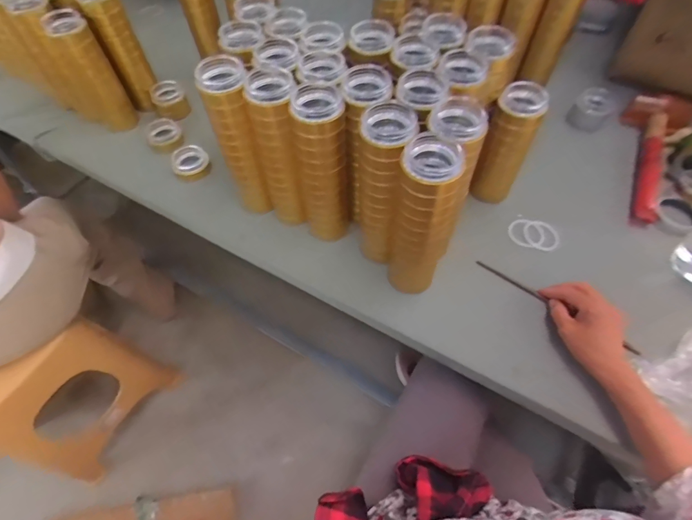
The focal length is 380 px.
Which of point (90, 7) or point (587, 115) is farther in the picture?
point (587, 115)

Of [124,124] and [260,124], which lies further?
[124,124]

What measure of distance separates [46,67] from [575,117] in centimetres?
111.6

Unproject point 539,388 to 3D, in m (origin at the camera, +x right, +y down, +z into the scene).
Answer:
(0.251, 0.166, 0.498)

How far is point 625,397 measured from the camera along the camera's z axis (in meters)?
0.457

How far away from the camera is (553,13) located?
0.718 metres

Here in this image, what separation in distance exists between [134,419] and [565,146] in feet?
4.509

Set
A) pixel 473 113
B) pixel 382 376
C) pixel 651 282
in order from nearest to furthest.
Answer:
1. pixel 473 113
2. pixel 651 282
3. pixel 382 376

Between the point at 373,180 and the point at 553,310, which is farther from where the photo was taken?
the point at 553,310

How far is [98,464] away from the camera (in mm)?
1031

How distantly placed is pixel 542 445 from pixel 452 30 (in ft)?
3.385

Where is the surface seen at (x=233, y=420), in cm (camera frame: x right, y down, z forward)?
(-31.9, 45.6, 108.8)

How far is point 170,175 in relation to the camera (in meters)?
0.737

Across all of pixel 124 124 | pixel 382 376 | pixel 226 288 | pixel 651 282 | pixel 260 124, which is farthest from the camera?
pixel 226 288

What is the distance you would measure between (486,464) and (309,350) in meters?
0.610

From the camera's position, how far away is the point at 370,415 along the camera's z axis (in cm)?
101.5

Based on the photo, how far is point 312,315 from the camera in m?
1.080

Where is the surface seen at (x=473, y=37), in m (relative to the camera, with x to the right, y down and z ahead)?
(0.175, -0.306, 0.528)

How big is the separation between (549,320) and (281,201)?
446mm

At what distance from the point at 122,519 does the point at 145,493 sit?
8.8 cm

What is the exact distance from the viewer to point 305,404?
107.9 centimetres

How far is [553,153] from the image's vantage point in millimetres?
1064

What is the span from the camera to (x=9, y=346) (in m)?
0.718
